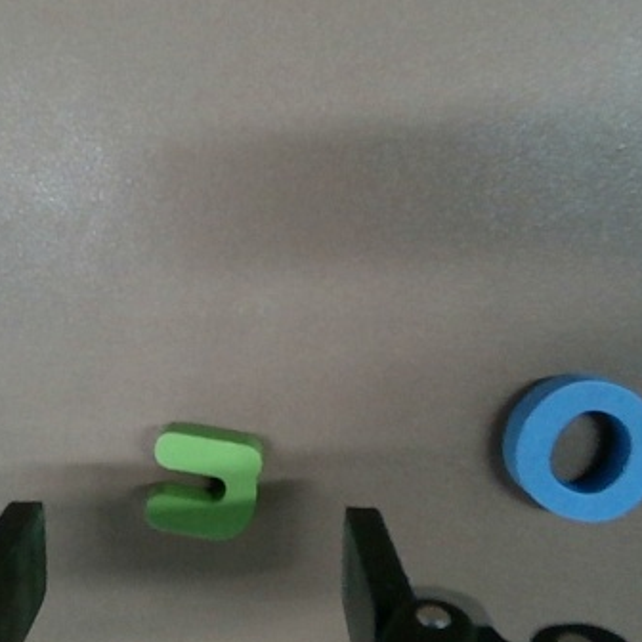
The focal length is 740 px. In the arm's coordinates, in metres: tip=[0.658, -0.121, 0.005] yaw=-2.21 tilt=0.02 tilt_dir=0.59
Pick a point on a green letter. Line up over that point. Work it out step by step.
Green letter: pixel (239, 486)
Going straight down, the gripper lands at: (196, 540)
Offset right in the image ≈ 0.010 m
Offset up in the image ≈ 0.016 m
Image right, in the arm's axes = (cos(yaw), sin(yaw)) = (cos(-2.21), sin(-2.21)) = (-0.597, -0.803)
Image up, in the arm's axes = (-sin(yaw), cos(yaw)) = (0.803, -0.597)
Move = offset right × image right + offset up × image up = 0.010 × (-0.597, -0.803) + 0.016 × (0.803, -0.597) = (0.007, -0.018) m
New position = tip + move = (0.658, -0.121) + (0.007, -0.018) = (0.665, -0.139) m
Length of the move = √(0.007² + (-0.018)²) = 0.019 m
Already lined up (within 0.02 m)? 0.019 < 0.02, so yes
